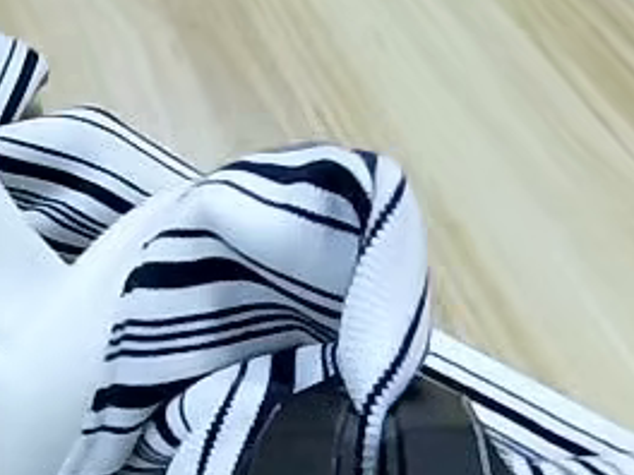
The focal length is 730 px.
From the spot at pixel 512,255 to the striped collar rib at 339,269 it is 15.0cm.
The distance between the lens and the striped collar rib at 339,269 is 9.4cm.
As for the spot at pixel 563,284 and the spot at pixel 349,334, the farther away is the spot at pixel 563,284.
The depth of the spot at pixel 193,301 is 10.3cm.
